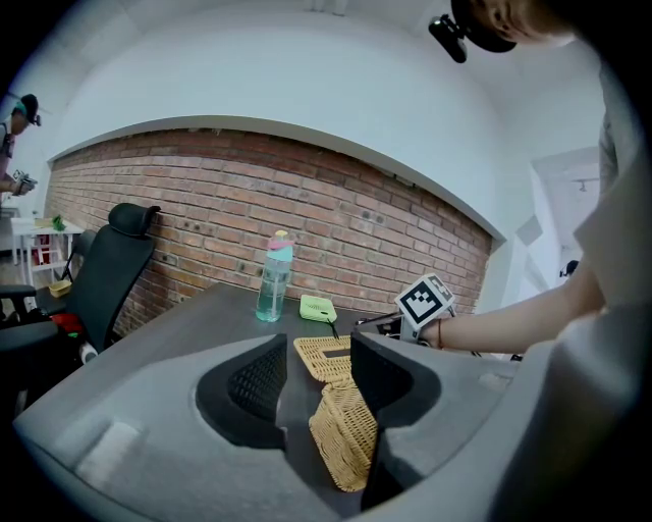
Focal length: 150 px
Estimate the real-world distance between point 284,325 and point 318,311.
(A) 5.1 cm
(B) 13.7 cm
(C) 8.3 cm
B
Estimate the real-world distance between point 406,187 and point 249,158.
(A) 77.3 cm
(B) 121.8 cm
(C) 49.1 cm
A
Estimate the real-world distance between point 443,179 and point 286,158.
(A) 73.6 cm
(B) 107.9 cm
A
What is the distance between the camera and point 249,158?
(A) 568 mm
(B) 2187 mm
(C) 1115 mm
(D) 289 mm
A
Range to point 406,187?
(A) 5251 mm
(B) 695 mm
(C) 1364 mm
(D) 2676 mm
B
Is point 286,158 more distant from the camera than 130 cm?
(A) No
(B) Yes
A
